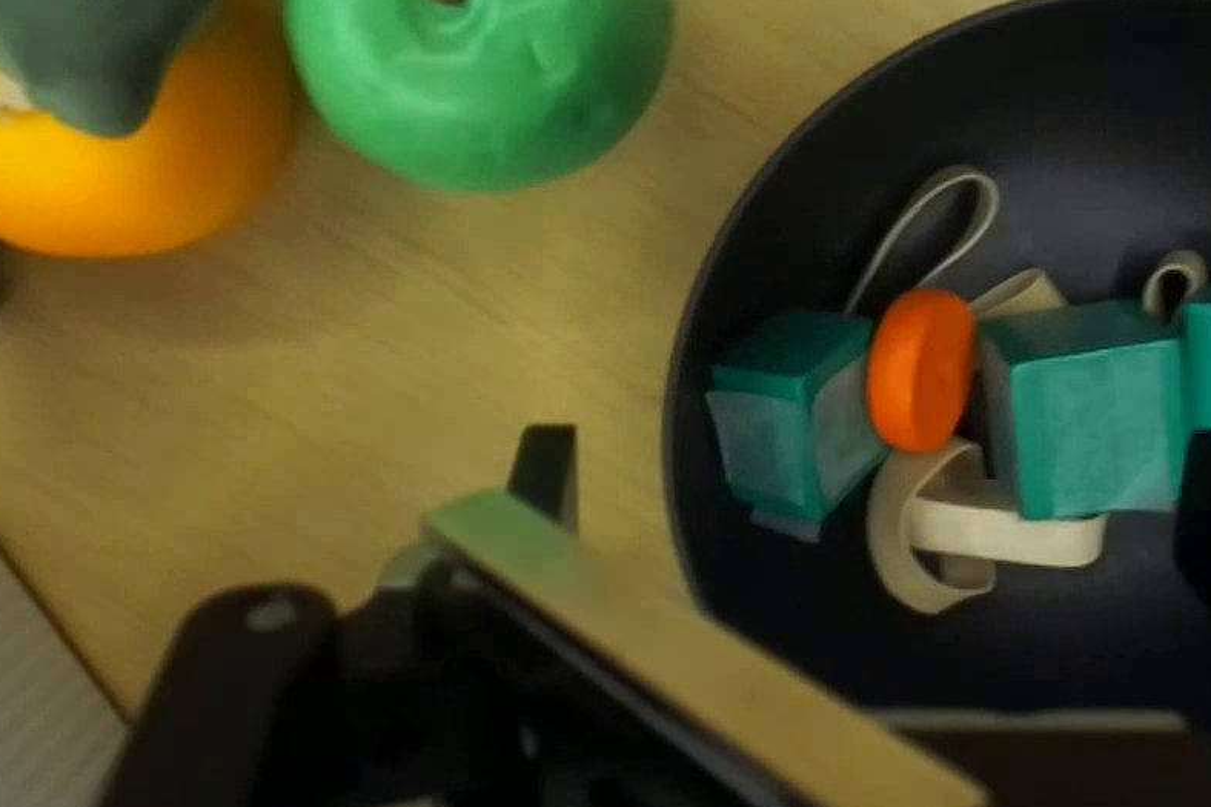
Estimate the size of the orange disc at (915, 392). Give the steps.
Real size ≈ 3.7 cm
Endpoints: (902, 450), (939, 290)
Apparent size = √((939 - 902)² + (450 - 290)²) = 164 px
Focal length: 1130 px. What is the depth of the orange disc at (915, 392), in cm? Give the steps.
Distance = focal length × real size / apparent size = 1130 × 3.7 / 164 = 25.5 cm
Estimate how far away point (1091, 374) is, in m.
0.245
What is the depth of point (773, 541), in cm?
25.8
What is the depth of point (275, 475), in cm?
29.3
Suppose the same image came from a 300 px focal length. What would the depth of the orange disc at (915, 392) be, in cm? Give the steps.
Distance = focal length × real size / apparent size = 300 × 3.7 / 164 = 6.8 cm
